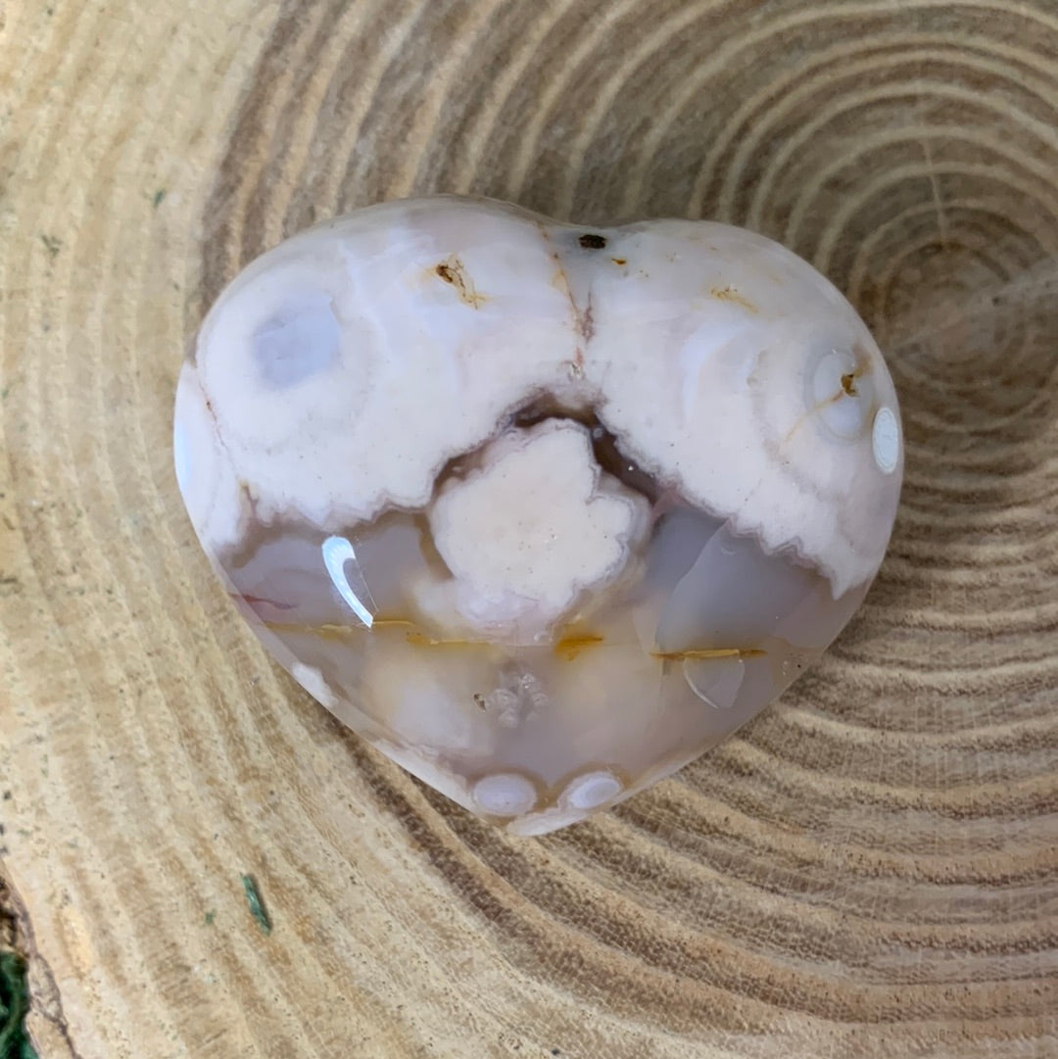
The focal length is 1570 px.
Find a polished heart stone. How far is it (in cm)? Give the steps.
Pixel: (540, 488)
Opposite edges: (174, 446), (889, 525)
Size in the image = sqrt((889 - 174)**2 + (525 - 446)**2) = 719 px
Actual size ~ 6.1 cm
Distance = focal length * actual size / size in the image = 1570 * 6.1 / 719 = 13.3 cm
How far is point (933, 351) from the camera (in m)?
0.152
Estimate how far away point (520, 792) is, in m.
0.138
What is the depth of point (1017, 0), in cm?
14.7
